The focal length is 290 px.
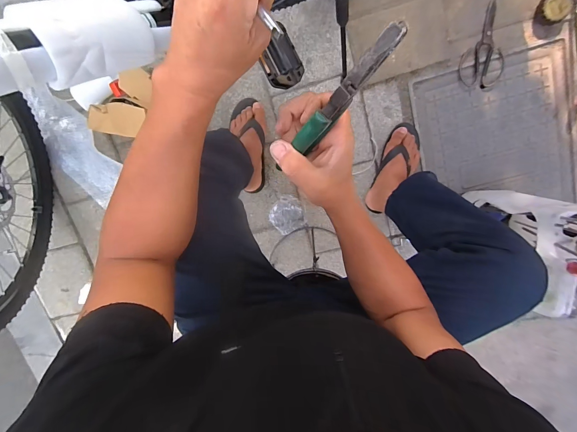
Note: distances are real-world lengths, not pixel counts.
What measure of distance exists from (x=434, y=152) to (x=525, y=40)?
14.10 inches

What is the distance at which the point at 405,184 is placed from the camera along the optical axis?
2.363 feet

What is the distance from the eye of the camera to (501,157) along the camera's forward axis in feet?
2.878

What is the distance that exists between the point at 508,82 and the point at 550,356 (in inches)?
47.38

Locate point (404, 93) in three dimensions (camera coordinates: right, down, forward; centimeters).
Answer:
(32.3, -34.0, 81.6)

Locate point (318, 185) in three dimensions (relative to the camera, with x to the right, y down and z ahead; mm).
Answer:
(30, -31, 301)

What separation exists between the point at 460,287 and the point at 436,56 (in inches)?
24.63

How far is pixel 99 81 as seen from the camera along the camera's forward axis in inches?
30.35

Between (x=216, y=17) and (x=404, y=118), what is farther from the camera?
(x=404, y=118)

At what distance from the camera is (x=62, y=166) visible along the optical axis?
903mm

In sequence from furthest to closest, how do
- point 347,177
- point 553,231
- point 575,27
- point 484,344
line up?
point 484,344
point 575,27
point 553,231
point 347,177

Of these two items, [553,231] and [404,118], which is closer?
[553,231]

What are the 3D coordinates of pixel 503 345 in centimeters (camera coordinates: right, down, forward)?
(92.8, 56.2, 127.2)

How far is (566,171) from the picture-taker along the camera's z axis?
0.932 m

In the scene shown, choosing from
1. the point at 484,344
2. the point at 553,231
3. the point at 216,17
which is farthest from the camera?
the point at 484,344

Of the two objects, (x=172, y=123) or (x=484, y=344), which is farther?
(x=484, y=344)

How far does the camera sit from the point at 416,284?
42.7 cm

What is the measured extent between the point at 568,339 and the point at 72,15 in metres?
1.872

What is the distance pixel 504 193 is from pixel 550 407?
4.571ft

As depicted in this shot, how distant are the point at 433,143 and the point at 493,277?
51.5 centimetres

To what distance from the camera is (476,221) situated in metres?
0.559

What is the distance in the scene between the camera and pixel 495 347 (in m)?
1.274

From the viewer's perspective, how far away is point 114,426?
0.191 metres
